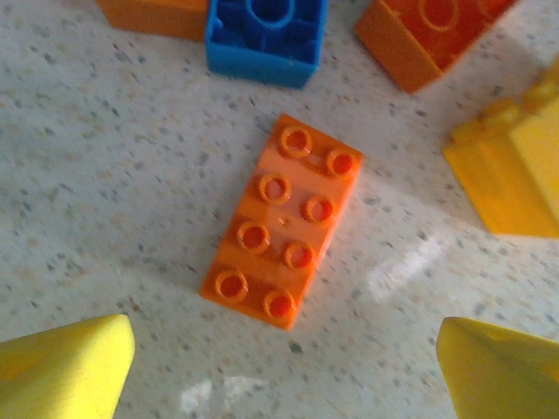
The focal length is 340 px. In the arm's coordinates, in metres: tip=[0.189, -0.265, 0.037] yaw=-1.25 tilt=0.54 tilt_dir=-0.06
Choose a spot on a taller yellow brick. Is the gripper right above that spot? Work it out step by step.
Taller yellow brick: pixel (501, 154)
Going straight down, the gripper lands at: (276, 321)
Error right in the image ≈ 0.069 m
Error up in the image ≈ 0.051 m
Image right, in the arm's axes = (cos(yaw), sin(yaw)) = (cos(-1.25), sin(-1.25)) = (0.315, -0.949)
Image up, in the arm's axes = (-sin(yaw), cos(yaw)) = (0.949, 0.315)
Move = error right × image right + error up × image up = 0.069 × (0.315, -0.949) + 0.051 × (0.949, 0.315) = (0.070, -0.049) m
Target = tip + move = (0.189, -0.265) + (0.070, -0.049) = (0.259, -0.314) m
Distance to move = √(0.070² + (-0.049)²) = 0.085 m
Lined up (within 0.02 m)? 0.085 ≥ 0.02, so no
